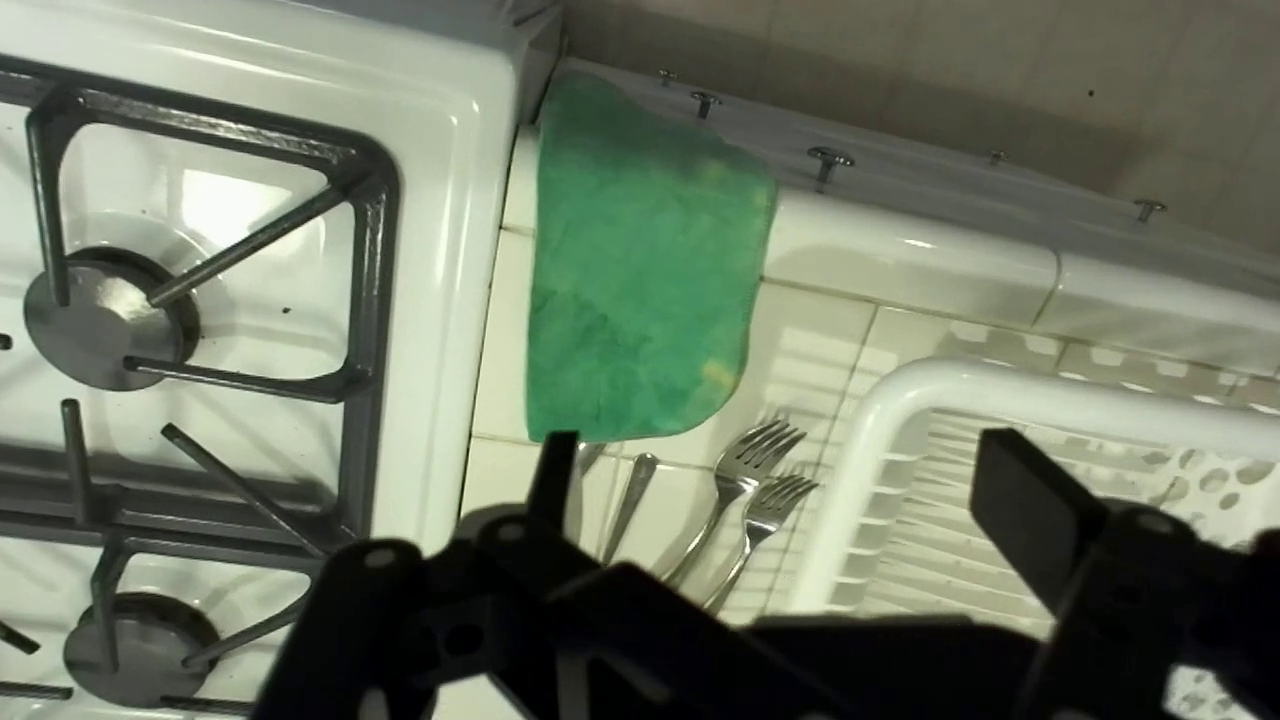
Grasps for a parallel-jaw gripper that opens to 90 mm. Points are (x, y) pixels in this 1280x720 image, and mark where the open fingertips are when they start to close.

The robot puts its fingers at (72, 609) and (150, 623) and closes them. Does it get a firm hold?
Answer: Yes

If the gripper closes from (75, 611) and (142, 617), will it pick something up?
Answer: Yes

